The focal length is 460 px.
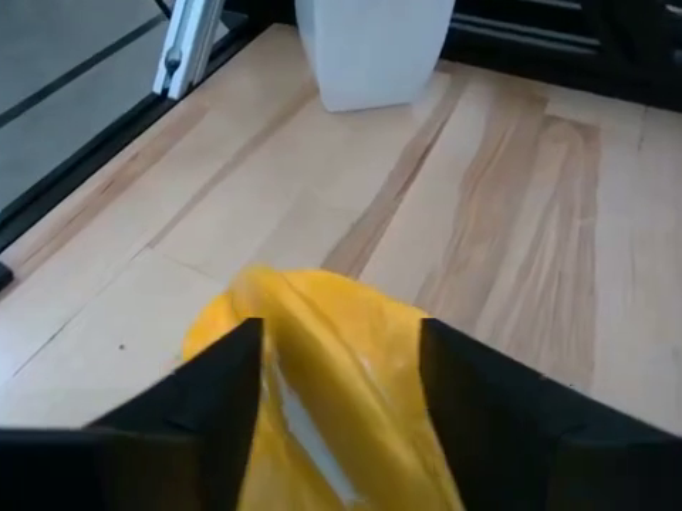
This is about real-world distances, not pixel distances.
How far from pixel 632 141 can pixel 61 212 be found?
0.28 metres

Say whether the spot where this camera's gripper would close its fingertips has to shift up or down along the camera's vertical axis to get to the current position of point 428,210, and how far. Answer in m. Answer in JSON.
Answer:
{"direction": "up", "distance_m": 0.039}

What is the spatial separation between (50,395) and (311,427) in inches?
3.93

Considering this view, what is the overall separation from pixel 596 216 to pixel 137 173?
0.21m

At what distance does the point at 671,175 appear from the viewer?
0.750 ft

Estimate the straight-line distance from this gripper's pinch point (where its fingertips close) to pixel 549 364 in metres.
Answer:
0.09

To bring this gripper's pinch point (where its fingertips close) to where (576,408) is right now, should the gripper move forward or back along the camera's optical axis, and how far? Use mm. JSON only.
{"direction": "back", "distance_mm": 42}

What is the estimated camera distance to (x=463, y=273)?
0.19m

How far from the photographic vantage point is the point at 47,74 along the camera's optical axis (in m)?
1.69

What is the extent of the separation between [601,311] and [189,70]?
238 millimetres

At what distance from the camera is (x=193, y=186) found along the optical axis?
0.22 metres

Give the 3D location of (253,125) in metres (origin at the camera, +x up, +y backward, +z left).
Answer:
(0.070, -0.248, 0.048)

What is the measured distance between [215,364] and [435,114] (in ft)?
0.71

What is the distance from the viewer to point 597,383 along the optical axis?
16.1cm

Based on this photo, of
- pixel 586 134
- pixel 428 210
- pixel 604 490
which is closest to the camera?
pixel 604 490

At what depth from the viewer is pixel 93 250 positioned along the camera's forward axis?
0.624 ft

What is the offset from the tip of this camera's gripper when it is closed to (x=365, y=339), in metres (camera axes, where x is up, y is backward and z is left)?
(-0.001, -0.004, -0.006)

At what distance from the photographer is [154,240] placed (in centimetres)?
19.5

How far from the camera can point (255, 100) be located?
263 mm

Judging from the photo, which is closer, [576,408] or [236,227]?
[576,408]

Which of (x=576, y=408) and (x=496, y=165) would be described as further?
(x=496, y=165)

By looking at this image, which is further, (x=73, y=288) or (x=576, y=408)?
(x=73, y=288)

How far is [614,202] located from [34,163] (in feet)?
5.27

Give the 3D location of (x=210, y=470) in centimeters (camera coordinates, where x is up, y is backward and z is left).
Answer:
(-3.1, -6.4, 1.9)

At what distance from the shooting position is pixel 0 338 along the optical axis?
162 millimetres

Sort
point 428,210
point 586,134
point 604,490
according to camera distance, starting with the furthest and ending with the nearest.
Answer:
point 586,134, point 428,210, point 604,490

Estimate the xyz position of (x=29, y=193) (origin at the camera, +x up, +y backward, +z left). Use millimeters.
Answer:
(29, -206, 148)
